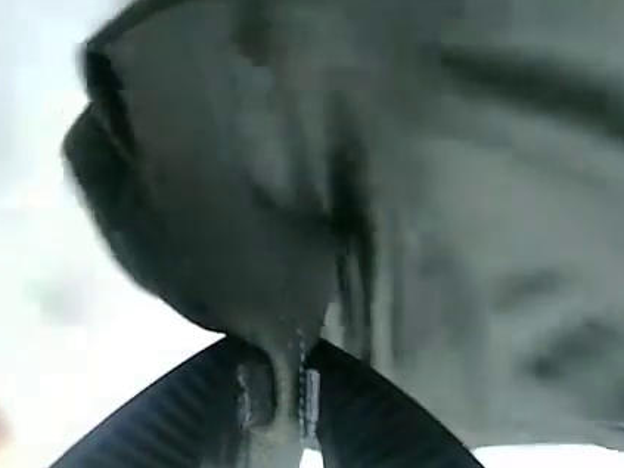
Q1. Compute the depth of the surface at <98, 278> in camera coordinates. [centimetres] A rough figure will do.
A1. 17 centimeters

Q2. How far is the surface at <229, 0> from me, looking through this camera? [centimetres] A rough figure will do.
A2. 14 centimeters

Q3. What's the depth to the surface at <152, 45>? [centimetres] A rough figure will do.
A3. 14 centimeters

